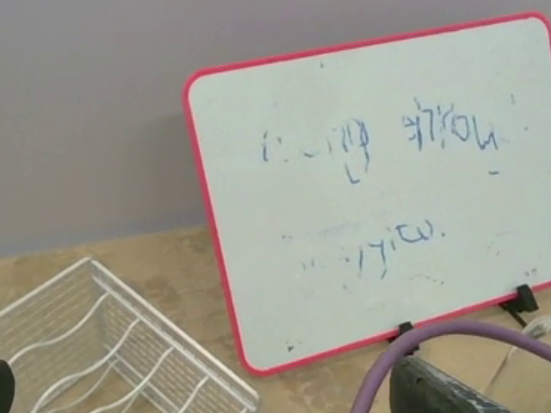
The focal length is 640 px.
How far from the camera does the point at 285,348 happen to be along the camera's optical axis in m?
0.627

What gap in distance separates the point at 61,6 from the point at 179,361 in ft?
1.122

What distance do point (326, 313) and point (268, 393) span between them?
9.9cm

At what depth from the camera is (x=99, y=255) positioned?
2.456 feet

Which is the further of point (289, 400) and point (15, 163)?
point (15, 163)

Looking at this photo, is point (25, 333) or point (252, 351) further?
point (252, 351)

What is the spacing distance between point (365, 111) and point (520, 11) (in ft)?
0.888

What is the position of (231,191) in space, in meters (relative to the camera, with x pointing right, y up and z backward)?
(-0.042, 0.013, -0.605)

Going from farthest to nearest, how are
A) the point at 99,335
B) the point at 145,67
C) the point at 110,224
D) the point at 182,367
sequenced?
the point at 110,224 > the point at 145,67 > the point at 99,335 > the point at 182,367

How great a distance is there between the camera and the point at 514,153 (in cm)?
71.4

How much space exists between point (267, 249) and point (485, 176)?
25.6 cm

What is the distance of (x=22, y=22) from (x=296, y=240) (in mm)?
327

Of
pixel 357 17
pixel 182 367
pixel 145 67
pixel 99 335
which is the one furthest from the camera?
pixel 357 17

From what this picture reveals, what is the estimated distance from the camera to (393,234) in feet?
2.183

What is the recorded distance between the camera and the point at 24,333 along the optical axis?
0.562 metres

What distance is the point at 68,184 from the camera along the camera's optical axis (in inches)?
27.94

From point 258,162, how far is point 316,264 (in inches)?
4.60

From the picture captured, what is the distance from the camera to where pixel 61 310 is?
1.901 feet

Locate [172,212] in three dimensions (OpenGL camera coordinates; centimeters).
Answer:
(-12.9, -0.9, -78.6)

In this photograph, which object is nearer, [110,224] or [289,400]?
[289,400]

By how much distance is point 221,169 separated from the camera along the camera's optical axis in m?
0.602

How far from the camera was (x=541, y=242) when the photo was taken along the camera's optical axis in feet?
2.393

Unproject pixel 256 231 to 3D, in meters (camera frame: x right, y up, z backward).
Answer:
(-0.019, -0.025, -0.615)
